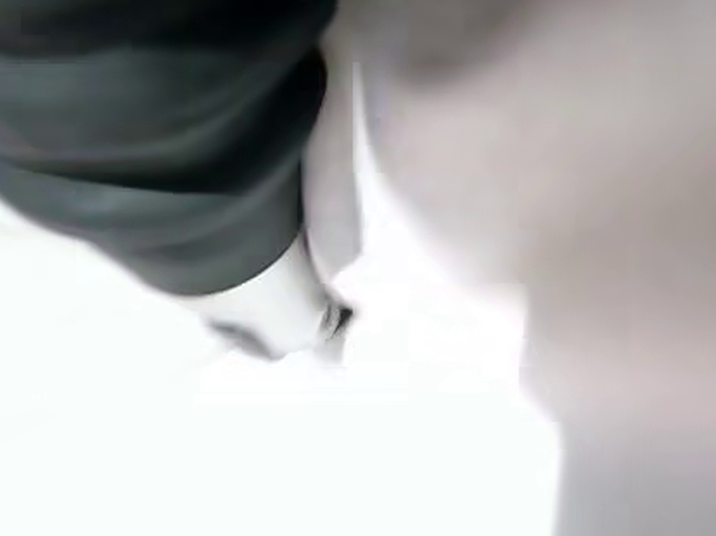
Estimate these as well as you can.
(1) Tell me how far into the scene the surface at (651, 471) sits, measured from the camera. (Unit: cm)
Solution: ~10.3 centimeters
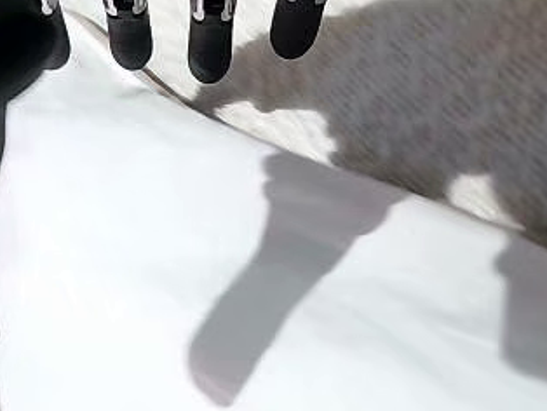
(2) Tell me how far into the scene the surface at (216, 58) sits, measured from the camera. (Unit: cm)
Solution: ~17.9 centimeters
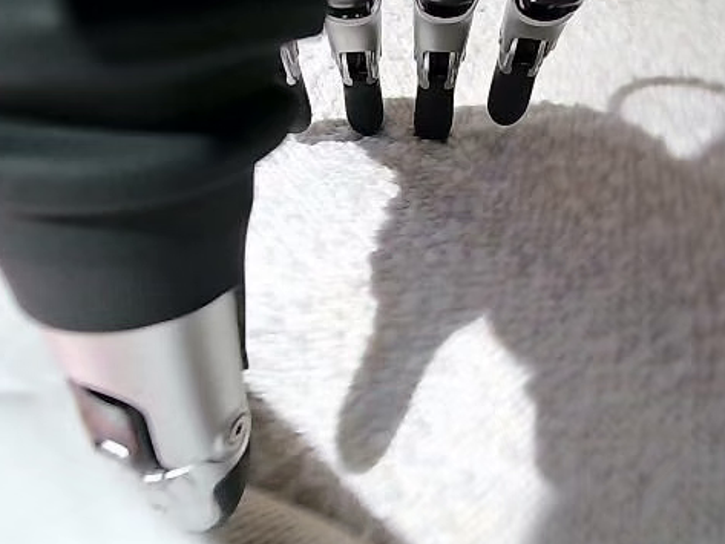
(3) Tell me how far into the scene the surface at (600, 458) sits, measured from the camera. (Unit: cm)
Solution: ~12.1 centimeters
